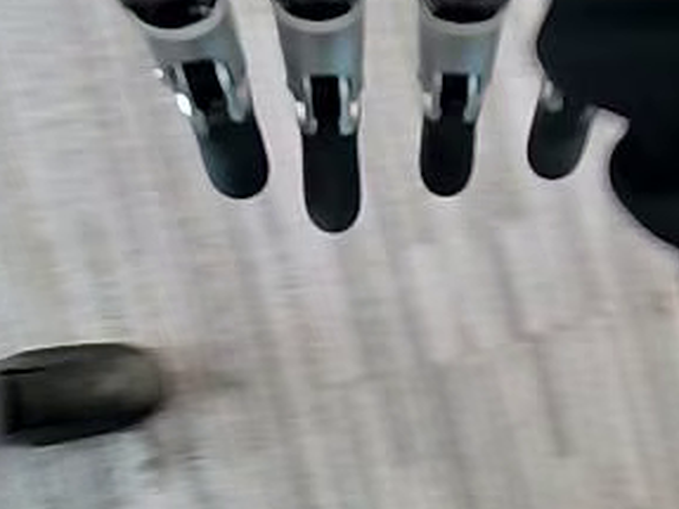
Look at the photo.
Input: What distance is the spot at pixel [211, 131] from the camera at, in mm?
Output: 166
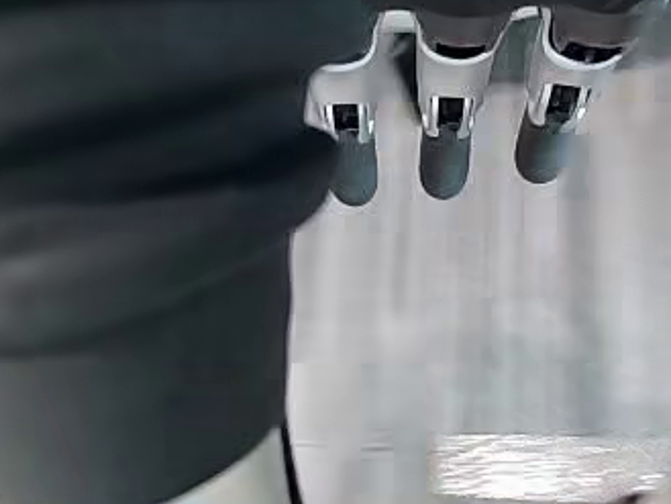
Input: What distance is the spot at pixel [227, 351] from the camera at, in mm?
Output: 60
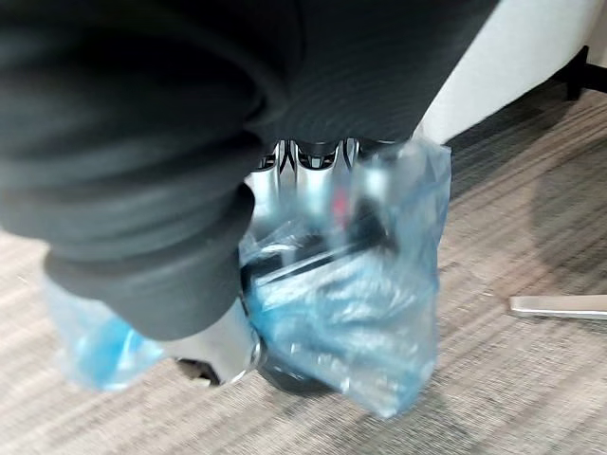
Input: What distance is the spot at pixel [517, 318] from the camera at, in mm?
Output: 343
